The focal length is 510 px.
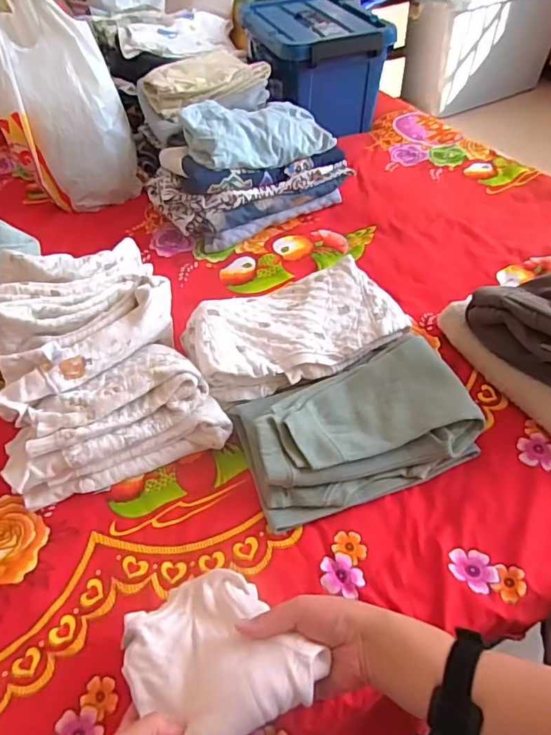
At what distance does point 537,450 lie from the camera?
2.108 ft

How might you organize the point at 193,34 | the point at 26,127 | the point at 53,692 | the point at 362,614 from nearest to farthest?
the point at 362,614 → the point at 53,692 → the point at 26,127 → the point at 193,34

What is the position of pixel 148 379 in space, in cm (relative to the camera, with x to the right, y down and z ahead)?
(-15.9, 1.4, 64.3)

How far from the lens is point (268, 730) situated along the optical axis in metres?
0.47

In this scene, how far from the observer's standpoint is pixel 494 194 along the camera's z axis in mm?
1042

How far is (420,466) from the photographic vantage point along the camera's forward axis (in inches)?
24.56

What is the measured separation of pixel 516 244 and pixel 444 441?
0.49m

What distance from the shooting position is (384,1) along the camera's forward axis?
73.85 inches

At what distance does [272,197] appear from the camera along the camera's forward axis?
962 mm

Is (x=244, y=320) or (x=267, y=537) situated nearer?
(x=267, y=537)

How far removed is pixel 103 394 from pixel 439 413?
1.368ft

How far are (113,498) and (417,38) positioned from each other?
2190 mm

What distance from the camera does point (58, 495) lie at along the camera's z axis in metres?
0.65

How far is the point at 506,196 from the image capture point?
102.3 cm

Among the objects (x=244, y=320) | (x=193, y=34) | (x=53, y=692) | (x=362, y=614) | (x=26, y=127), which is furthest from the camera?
(x=193, y=34)

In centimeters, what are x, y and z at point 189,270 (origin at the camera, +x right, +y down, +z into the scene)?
(-15.7, -17.5, 92.8)

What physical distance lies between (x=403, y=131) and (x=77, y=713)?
1294 mm

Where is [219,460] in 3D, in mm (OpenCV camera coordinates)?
(-74, 121, 672)

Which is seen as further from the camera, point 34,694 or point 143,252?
point 143,252

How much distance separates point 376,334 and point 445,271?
274mm

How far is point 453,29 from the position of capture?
1923 millimetres

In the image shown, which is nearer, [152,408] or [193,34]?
[152,408]

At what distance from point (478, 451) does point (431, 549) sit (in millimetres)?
144
